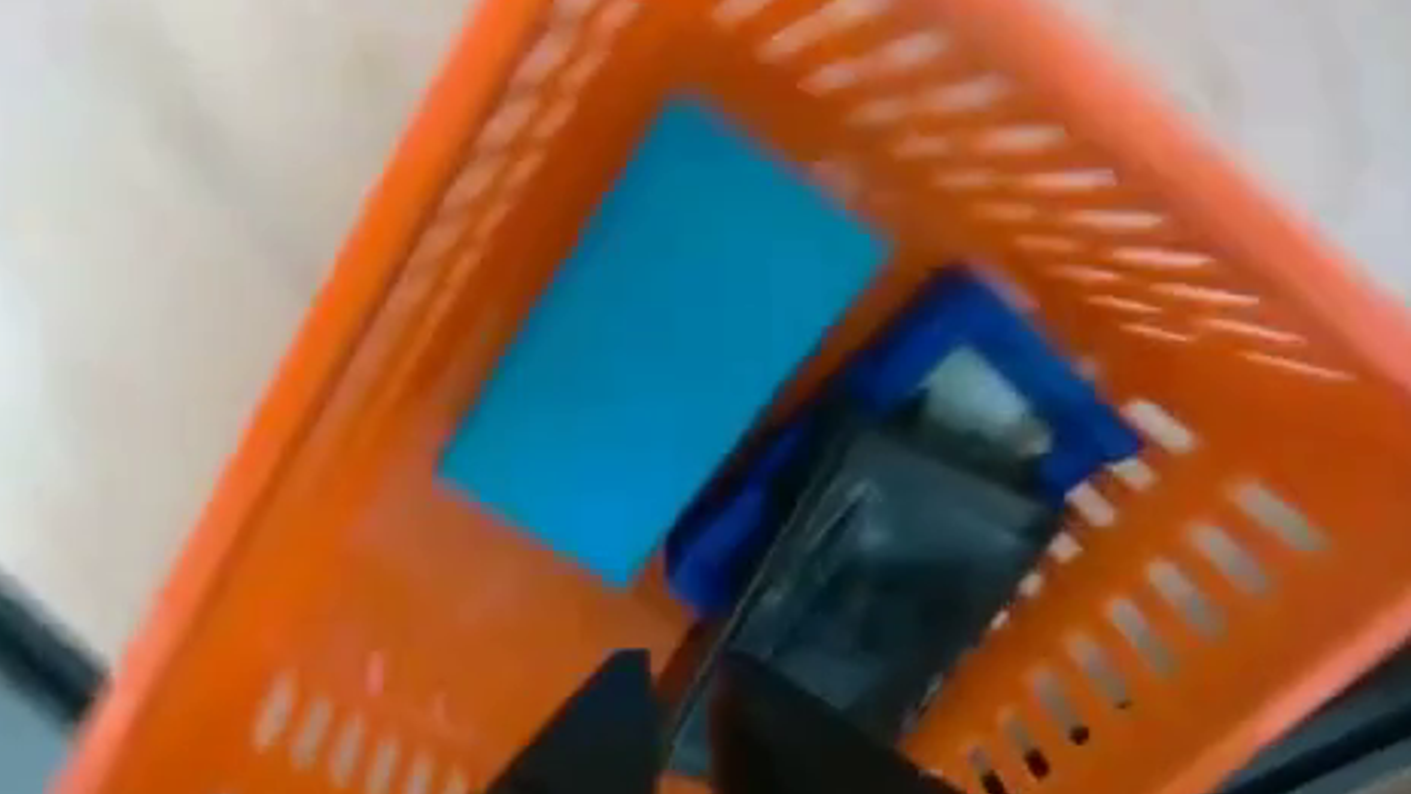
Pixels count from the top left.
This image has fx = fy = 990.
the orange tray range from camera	16.9 cm.
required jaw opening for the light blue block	3.2 cm.
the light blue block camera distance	12.5 cm.
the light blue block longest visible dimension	5.9 cm.
